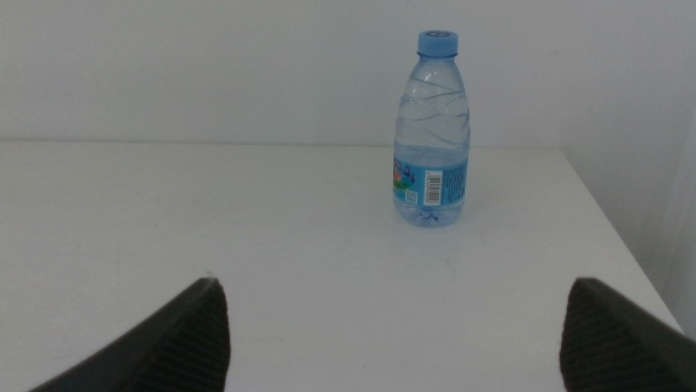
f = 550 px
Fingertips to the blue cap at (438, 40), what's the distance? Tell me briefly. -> The blue cap at (438, 40) lies roughly 0.34 m from the fingertips.
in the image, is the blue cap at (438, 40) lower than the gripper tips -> No.
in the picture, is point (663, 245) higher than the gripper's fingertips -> Yes.
